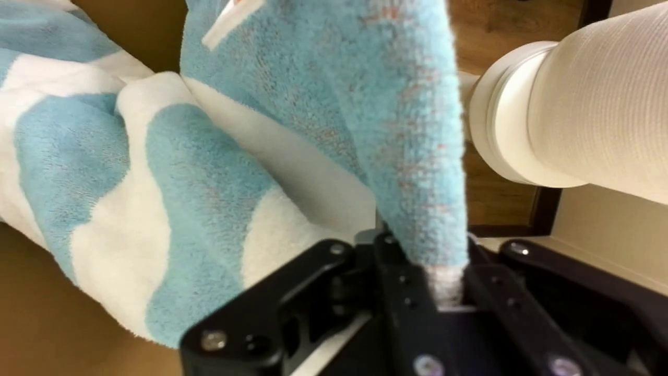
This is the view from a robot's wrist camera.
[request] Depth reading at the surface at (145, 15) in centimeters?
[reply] approximately 46.5 centimeters
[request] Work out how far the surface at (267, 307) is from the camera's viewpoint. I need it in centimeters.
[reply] approximately 9.5 centimeters
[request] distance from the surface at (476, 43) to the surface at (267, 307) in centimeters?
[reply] approximately 139.3 centimeters
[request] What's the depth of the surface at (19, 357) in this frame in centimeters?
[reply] approximately 34.0 centimeters
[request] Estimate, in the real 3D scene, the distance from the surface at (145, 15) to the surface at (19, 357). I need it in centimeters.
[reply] approximately 38.4 centimeters
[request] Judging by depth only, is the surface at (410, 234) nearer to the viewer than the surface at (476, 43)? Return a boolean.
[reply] true
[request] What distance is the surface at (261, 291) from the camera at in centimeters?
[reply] approximately 10.1 centimeters
